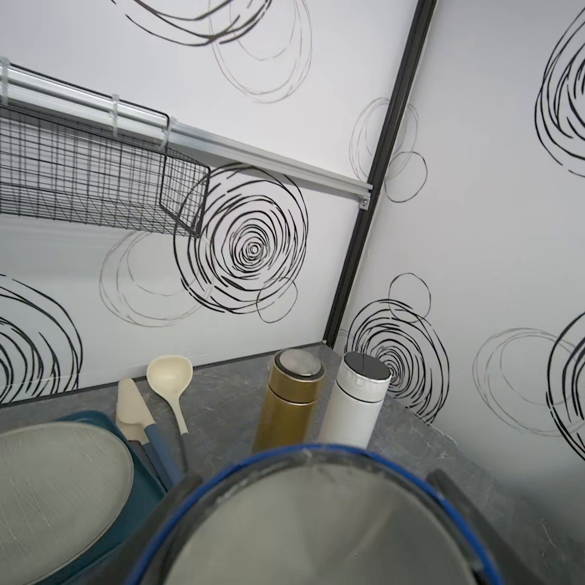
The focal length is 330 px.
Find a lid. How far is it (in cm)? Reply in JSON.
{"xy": [362, 370], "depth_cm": 38.5}
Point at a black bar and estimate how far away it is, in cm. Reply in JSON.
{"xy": [414, 29], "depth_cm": 75.2}
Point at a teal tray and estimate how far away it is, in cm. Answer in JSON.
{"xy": [148, 492], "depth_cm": 41.8}
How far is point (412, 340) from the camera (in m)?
0.810
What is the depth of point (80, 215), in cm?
49.5
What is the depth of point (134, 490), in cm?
41.7
